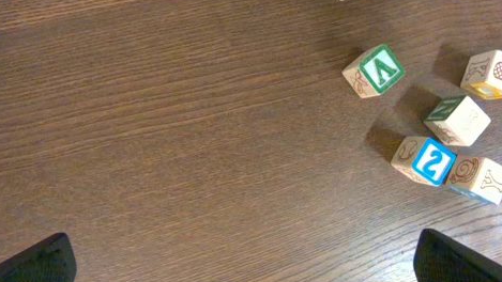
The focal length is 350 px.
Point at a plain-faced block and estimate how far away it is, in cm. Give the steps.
Location: (458, 121)
Opposite edges: (440, 103), (475, 139)
Apparent size = sqrt((475 - 440)**2 + (139 - 103)**2) = 50 px
Real size ~ 4.0 cm
Depth = focal length * real size / apparent size = 350 * 4.0 / 50 = 28.0 cm
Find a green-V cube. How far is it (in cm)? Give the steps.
Location: (373, 73)
Opposite edges: (353, 88), (395, 57)
Apparent size = sqrt((395 - 353)**2 + (88 - 57)**2) = 52 px
Real size ~ 4.0 cm
Depth = focal length * real size / apparent size = 350 * 4.0 / 52 = 26.9 cm
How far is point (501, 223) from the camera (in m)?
0.316
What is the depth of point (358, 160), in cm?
29.7
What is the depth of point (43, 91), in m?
0.264
